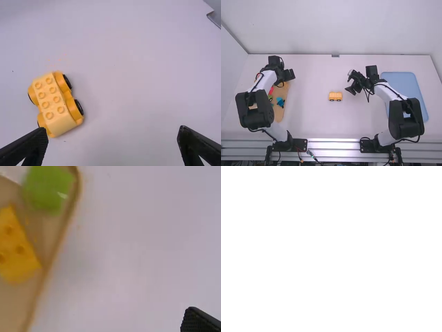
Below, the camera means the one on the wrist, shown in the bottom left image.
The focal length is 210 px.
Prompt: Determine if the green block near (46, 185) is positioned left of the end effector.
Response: Yes

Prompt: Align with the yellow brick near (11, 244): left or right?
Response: Left.

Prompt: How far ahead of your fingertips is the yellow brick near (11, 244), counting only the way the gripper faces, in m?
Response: Approximately 0.076 metres.

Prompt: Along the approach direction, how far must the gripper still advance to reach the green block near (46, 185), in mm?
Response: Something like 92 millimetres.

